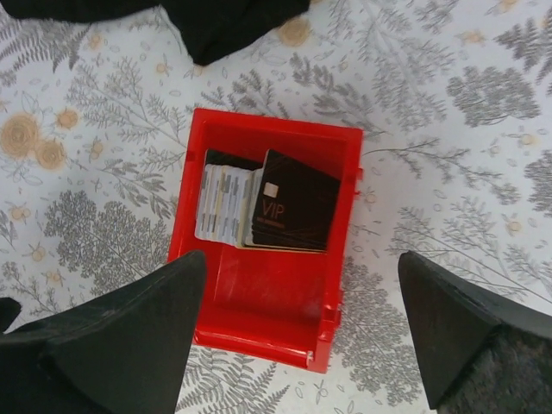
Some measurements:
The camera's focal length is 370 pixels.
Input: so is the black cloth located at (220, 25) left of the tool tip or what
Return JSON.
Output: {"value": true}
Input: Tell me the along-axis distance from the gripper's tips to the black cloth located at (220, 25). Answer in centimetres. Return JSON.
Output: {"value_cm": 24.4}
